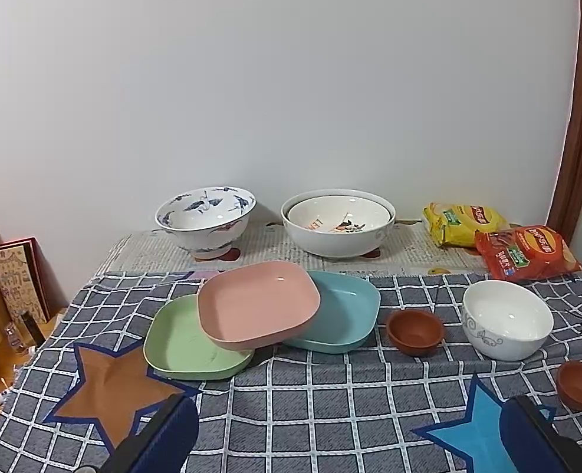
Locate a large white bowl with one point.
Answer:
[338,224]

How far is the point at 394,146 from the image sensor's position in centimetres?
68.0

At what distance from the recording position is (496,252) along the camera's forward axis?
515mm

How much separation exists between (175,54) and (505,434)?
28.57 inches

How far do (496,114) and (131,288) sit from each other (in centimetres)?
75.8

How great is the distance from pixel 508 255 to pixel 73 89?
2.912 feet

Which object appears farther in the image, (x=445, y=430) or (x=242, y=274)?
(x=242, y=274)

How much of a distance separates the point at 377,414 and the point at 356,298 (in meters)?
0.18

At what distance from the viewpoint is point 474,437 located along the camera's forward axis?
0.29 metres

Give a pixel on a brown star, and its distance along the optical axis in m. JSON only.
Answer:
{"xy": [117, 392], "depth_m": 0.365}

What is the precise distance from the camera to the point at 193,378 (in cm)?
37.4

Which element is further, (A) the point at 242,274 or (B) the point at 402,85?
(B) the point at 402,85

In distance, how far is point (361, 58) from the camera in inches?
24.00

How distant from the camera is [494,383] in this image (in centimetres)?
34.5

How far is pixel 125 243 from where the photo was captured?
70.6 cm

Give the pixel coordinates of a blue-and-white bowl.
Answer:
(205, 220)

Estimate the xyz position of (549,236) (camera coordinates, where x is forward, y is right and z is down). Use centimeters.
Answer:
(52.5, 45.0, -1.7)

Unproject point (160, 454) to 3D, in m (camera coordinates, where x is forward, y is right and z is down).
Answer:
(0.079, -0.037, 0.055)

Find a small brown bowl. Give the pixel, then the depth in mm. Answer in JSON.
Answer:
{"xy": [414, 332], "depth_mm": 417}

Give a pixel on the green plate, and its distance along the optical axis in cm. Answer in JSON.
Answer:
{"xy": [186, 345], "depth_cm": 43.5}

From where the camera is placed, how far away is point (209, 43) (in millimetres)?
601

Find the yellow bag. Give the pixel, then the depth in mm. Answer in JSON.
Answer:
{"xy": [459, 220], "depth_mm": 616}
